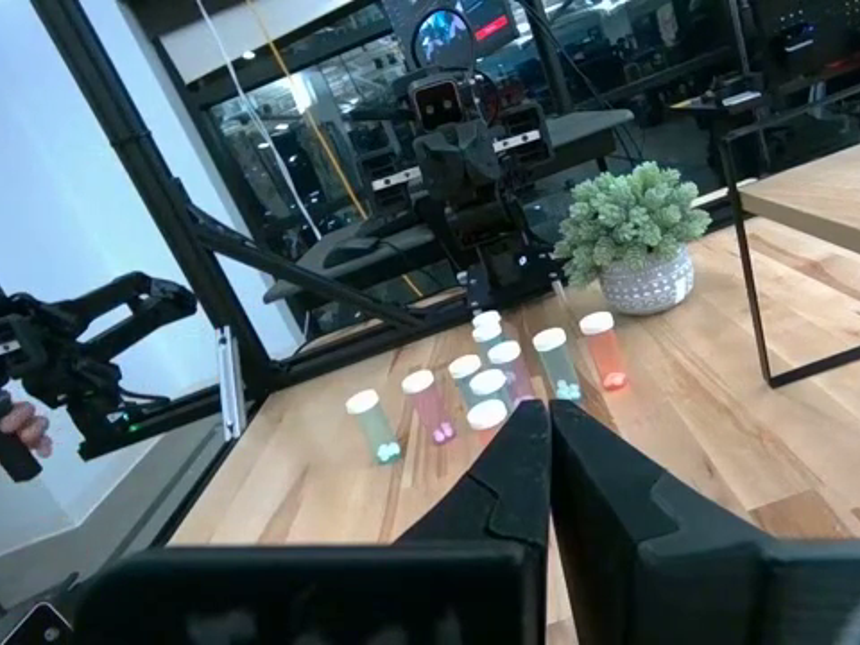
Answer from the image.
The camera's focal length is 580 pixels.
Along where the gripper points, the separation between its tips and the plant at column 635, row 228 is 431 mm.
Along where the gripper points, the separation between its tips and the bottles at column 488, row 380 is 328 mm.
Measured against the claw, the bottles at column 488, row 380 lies left.
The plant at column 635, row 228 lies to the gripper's right.
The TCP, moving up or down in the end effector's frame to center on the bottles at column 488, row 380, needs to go 153 mm down.
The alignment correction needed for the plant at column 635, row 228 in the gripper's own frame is 112 mm right and 51 mm down.
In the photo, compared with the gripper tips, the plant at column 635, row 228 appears higher.
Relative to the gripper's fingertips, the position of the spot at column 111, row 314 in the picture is higher.
